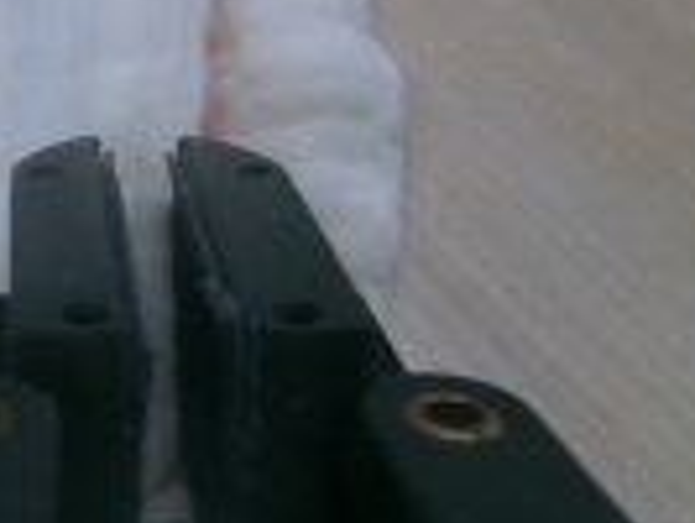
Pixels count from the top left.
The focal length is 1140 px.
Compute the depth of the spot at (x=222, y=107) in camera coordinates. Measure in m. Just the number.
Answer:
0.10
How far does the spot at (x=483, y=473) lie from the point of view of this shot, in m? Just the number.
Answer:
0.07
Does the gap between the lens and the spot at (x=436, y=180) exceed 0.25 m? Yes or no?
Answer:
no
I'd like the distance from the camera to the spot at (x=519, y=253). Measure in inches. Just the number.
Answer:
5
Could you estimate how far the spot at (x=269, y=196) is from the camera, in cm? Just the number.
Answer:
9
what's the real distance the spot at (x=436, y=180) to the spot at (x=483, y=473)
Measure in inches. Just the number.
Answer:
2
